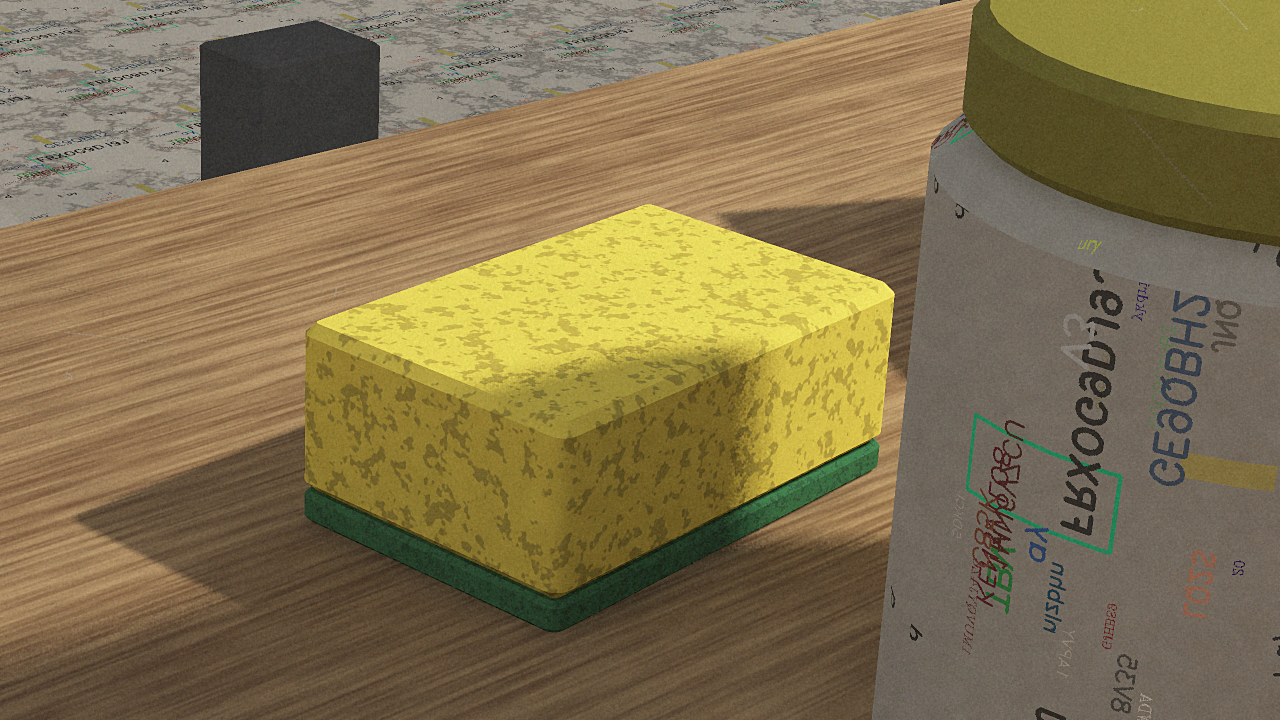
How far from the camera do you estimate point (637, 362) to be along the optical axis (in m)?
0.451

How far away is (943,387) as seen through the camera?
31.9 centimetres

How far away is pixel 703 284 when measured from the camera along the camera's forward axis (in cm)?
48.6

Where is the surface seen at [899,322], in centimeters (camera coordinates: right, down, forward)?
(5.7, -0.8, 57.7)

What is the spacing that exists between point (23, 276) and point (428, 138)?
0.445 feet

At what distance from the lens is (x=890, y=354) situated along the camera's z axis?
0.560 m

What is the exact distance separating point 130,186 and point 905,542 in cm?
310.4

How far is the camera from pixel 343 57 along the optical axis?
2.598 m

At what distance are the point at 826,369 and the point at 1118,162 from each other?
0.628 ft

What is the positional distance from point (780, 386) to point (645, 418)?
0.039m

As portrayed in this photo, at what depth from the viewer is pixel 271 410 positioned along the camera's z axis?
51.7cm

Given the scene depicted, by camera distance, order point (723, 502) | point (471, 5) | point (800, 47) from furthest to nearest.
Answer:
point (471, 5)
point (800, 47)
point (723, 502)

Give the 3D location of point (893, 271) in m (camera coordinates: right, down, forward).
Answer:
(0.059, -0.020, 0.606)

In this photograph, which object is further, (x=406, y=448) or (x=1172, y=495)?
(x=406, y=448)

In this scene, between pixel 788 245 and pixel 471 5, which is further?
pixel 471 5

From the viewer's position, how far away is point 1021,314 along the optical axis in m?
0.303

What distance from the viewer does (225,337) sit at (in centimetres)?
54.9
